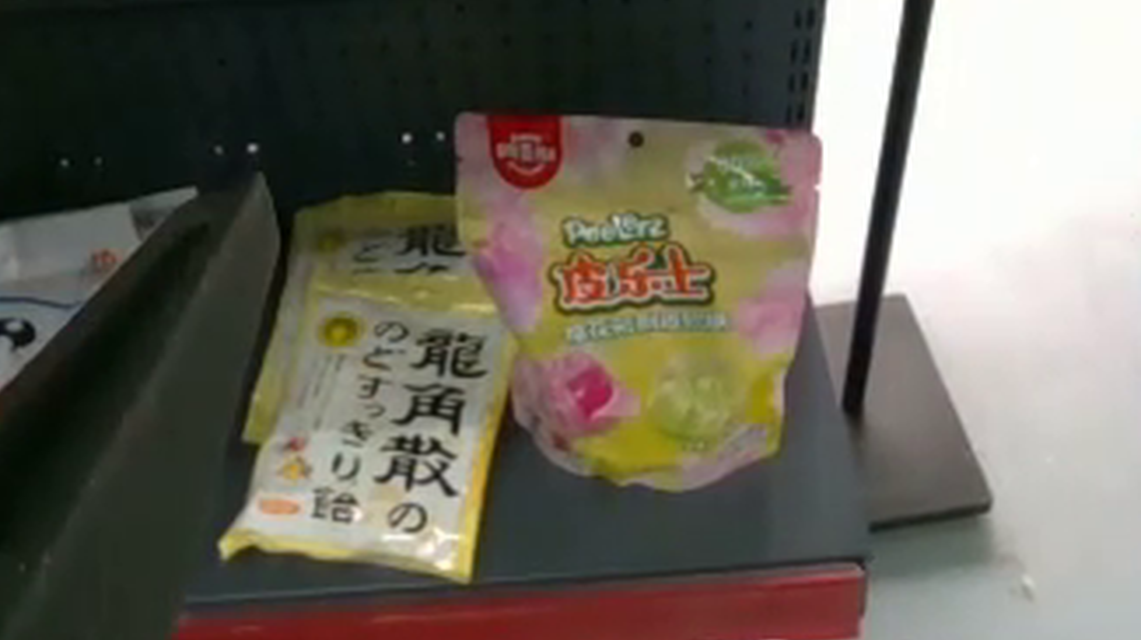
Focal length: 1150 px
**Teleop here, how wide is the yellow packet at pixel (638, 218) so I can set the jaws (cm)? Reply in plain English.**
Side to side, the width of the yellow packet at pixel (638, 218) is about 15.2 cm.

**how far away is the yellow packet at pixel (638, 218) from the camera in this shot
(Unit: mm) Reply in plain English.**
Along the camera's viewing axis, the yellow packet at pixel (638, 218) is 545 mm out.

